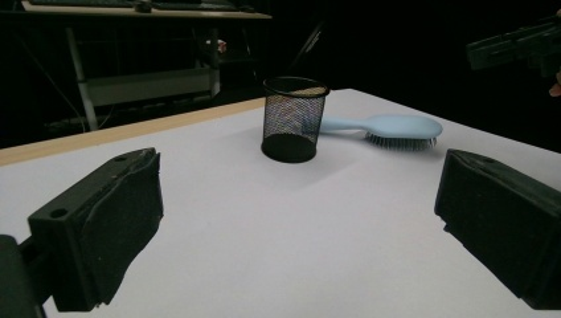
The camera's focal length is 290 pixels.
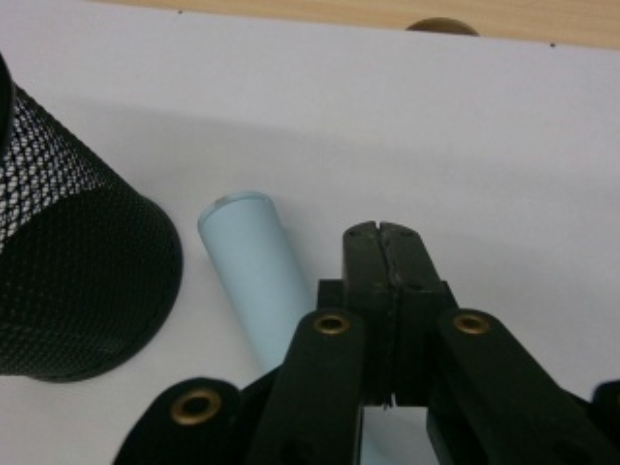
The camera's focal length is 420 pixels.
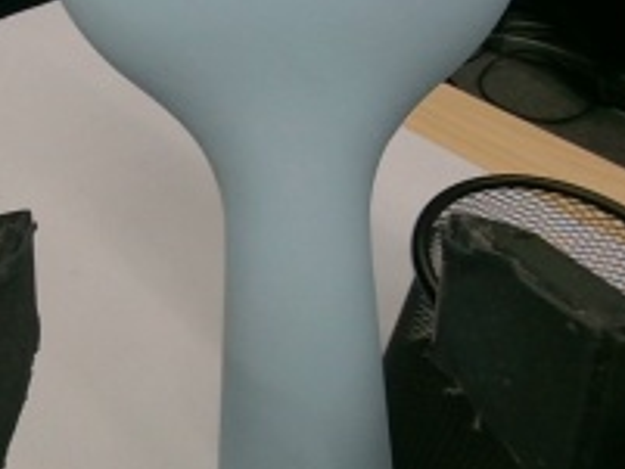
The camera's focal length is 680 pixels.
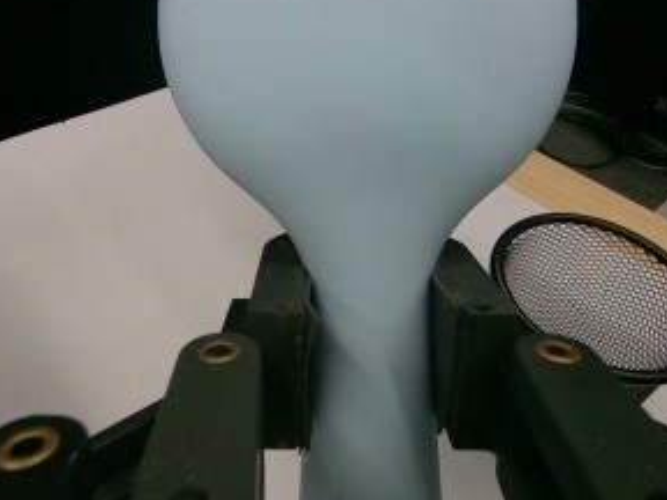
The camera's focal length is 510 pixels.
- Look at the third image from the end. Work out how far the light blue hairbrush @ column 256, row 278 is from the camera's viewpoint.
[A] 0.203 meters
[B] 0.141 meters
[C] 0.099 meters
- [B]
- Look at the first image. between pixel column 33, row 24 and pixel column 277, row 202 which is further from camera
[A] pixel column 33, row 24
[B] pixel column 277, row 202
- [A]
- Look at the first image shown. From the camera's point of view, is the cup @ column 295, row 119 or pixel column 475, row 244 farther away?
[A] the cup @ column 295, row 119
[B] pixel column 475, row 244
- [A]
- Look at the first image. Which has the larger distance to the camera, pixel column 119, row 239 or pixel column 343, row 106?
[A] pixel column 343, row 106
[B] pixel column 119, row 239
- [A]
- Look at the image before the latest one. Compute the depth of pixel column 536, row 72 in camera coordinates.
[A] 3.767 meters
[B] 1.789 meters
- [B]
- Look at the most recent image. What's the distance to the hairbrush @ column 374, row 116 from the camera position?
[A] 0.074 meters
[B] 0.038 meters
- [A]
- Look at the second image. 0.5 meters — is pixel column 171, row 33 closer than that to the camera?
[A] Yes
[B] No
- [A]
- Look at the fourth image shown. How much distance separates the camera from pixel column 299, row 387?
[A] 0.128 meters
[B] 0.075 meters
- [B]
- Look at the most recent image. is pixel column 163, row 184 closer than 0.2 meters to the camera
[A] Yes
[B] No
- [B]
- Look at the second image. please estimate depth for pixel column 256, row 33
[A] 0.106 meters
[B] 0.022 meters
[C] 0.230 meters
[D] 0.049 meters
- [C]
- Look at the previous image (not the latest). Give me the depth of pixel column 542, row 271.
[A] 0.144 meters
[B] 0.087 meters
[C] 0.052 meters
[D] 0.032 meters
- [B]
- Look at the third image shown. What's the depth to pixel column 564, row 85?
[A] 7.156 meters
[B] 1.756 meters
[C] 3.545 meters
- [B]
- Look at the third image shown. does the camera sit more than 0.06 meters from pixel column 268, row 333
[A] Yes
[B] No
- [A]
